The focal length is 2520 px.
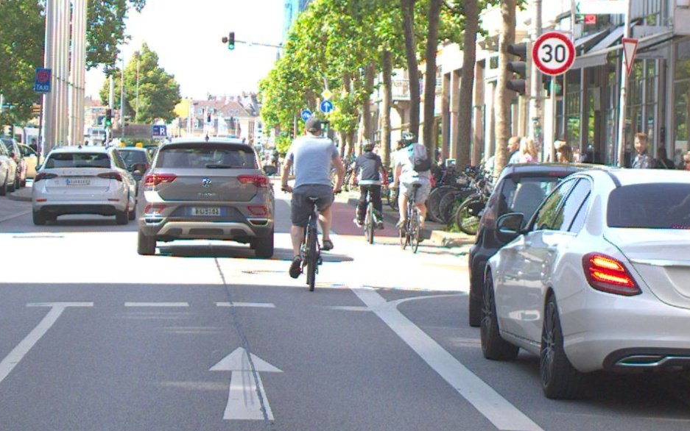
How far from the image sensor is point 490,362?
59.2ft

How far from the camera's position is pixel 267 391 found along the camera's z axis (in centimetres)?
1518

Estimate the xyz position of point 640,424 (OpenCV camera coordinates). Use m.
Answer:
(1.68, 1.18, 14.51)

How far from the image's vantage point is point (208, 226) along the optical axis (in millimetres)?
31740

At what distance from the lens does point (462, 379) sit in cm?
1668

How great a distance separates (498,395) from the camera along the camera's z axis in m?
15.6

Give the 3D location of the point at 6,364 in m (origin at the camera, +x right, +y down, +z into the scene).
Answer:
(-2.30, 1.01, 17.03)

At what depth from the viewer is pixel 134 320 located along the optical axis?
21138mm

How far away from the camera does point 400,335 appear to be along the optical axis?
20.3 m

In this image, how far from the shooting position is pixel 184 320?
21191 millimetres

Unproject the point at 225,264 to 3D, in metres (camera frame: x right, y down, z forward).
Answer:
(-1.42, 0.58, 30.04)

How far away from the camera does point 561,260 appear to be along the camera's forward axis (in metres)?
16.2
